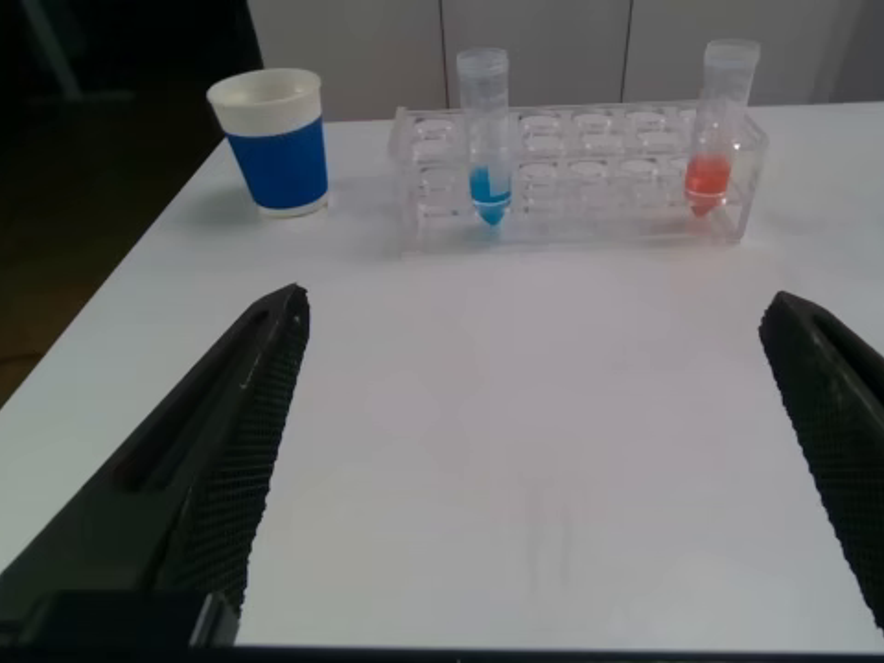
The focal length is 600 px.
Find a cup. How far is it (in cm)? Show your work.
Location: (282, 159)
Edges: (262, 71), (273, 216)
Size in pixels = sqrt((273 - 262)**2 + (216 - 71)**2) = 145 px
Real size ~ 10.8 cm
Distance = focal length * real size / size in pixels = 600 * 10.8 / 145 = 44.7 cm
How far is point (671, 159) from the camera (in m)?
0.389
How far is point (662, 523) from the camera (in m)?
0.256
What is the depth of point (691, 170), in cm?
39.1
